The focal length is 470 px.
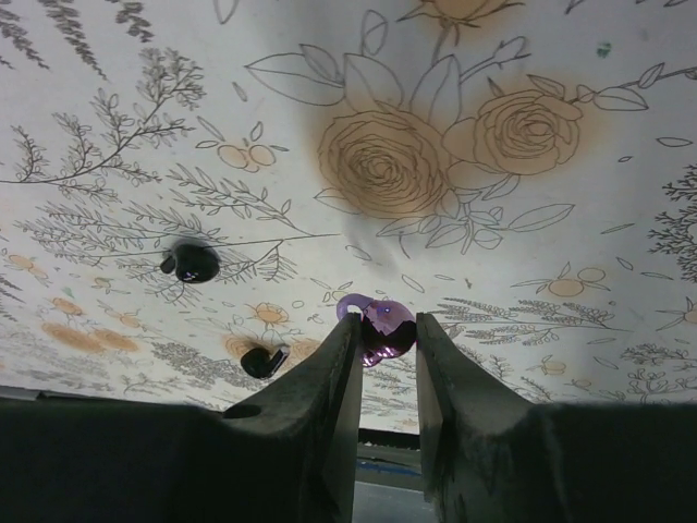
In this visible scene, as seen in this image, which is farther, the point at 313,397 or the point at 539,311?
the point at 539,311

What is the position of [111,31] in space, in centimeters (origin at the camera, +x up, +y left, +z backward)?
(5.9, 6.0, -12.7)

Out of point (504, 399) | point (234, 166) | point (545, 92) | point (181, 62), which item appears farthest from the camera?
point (234, 166)

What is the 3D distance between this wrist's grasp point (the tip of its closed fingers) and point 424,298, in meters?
0.04

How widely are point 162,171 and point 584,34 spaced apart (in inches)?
5.30

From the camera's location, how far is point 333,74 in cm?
11.8

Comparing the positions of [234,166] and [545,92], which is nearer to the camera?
[545,92]

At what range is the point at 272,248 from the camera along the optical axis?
0.612 ft

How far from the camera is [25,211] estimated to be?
0.696 ft

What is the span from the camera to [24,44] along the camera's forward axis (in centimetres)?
13.8

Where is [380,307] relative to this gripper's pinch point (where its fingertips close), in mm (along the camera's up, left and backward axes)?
(5, 3, -2)

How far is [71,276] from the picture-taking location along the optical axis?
0.832 feet

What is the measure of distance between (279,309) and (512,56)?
157 millimetres

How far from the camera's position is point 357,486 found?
1.635 feet

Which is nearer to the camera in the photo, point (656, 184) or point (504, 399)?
point (504, 399)

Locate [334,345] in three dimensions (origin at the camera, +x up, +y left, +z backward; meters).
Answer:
(-0.020, 0.003, -0.114)

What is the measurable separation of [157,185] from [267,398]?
0.382 ft

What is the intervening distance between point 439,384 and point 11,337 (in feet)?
1.27

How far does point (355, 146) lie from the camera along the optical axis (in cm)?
13.5

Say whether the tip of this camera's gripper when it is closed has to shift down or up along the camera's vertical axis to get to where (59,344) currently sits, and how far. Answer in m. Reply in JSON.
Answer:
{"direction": "down", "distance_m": 0.040}

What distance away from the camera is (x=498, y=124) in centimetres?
11.6

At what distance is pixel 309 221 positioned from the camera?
16.7cm

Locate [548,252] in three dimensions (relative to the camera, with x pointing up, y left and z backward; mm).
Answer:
(3, -65, -147)

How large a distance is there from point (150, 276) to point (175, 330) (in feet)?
0.19

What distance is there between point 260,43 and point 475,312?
0.12 m

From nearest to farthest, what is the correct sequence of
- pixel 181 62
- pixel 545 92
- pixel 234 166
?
pixel 545 92
pixel 181 62
pixel 234 166

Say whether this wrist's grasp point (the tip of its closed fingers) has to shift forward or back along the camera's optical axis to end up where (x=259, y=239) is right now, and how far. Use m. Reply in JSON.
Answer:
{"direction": "forward", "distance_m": 0.035}
